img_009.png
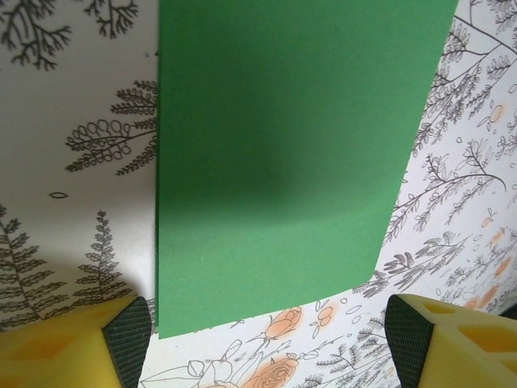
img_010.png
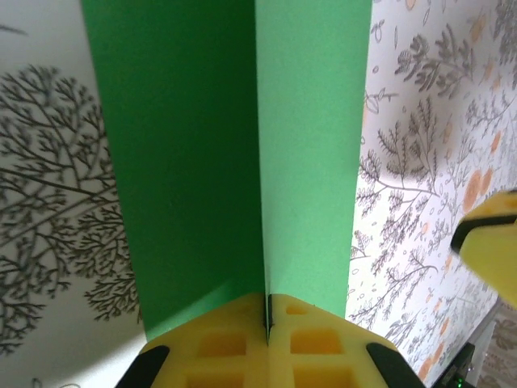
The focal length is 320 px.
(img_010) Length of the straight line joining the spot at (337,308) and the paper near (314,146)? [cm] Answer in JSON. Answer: {"estimate_cm": 9.3}
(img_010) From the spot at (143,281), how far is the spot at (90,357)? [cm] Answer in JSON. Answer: {"estimate_cm": 2.3}
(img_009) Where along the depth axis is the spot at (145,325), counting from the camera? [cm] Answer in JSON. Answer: {"estimate_cm": 9.1}
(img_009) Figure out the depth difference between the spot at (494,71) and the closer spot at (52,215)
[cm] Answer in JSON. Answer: {"estimate_cm": 6.7}
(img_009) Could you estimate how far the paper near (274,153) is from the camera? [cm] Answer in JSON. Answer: {"estimate_cm": 9.6}
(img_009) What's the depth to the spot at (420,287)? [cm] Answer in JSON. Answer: {"estimate_cm": 20.3}
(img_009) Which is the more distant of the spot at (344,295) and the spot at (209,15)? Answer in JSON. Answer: {"estimate": "spot at (344,295)"}
